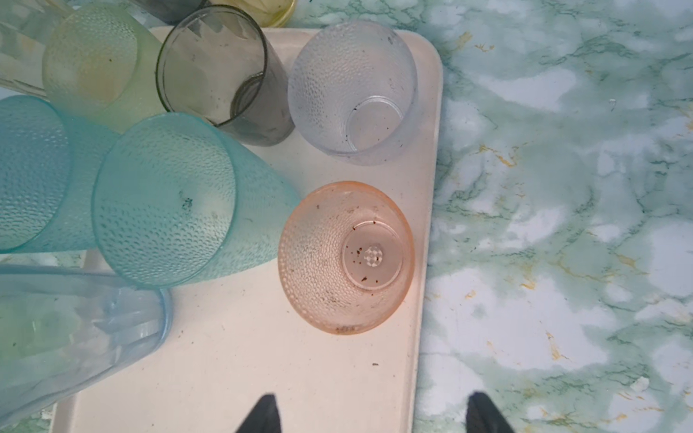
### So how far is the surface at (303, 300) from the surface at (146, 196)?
~9.4cm.

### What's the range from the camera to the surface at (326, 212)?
~23.7cm.

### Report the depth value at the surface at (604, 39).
~25.2cm.

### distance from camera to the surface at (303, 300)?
~21.6cm.

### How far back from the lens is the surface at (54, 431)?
~31.7cm.

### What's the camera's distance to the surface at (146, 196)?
~19.6cm.

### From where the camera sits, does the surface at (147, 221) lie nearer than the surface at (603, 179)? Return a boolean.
True

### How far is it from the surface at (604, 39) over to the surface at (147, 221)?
~30.4cm.

